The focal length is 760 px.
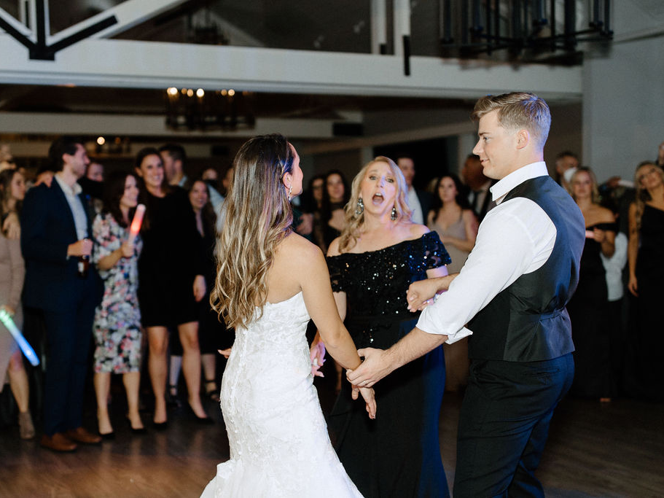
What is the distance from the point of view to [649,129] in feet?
21.6

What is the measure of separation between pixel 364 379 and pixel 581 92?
5.43m

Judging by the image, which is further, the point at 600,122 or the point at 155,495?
the point at 600,122

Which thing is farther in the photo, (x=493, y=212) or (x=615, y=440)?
(x=615, y=440)

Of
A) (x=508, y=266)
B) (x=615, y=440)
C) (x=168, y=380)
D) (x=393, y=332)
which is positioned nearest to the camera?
(x=508, y=266)

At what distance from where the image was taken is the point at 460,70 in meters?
6.24

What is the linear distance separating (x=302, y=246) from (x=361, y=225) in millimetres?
1245

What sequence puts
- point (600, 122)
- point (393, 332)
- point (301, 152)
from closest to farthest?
point (393, 332) → point (600, 122) → point (301, 152)

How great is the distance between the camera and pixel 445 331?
80.2 inches

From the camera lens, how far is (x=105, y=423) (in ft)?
14.8

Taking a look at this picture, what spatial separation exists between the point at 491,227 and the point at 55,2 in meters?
4.05

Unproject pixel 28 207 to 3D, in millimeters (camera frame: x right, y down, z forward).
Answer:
(-1700, -233, 4220)

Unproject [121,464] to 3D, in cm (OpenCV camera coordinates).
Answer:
(-112, 114, 399)

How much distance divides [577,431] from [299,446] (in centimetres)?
285

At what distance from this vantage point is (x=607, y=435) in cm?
438

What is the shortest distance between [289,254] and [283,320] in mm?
205

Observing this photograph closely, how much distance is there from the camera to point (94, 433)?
4657 mm

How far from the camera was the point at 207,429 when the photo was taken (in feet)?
15.3

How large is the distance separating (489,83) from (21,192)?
3788 mm

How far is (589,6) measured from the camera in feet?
19.1

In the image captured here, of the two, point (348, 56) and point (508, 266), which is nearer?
point (508, 266)

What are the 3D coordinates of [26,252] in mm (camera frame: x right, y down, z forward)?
(-1698, 20, 4185)

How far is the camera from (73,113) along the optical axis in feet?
34.4
